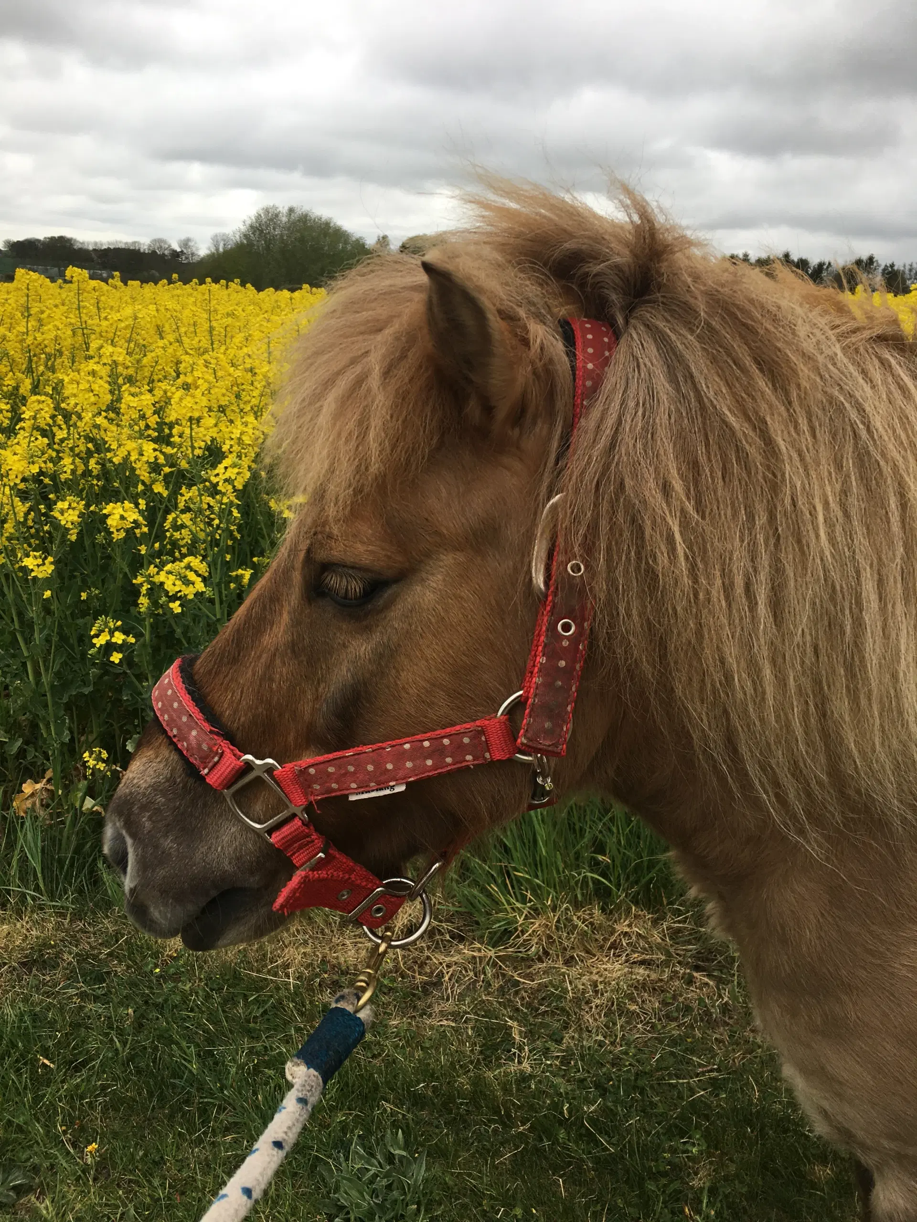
Q: Tell me how wide the lead rope @ (313, 1072) is.
A: 2.2 centimeters
Q: what length is the halter buckle @ (535, 760)
A: 5.7 centimeters
Q: what is distance of the metal halter ring @ (407, 893) to the camera
A: 63.5 centimeters
Q: If you measured the metal halter ring @ (407, 893) with a tape, what would you get along its longest side?
A: 5.7 centimeters
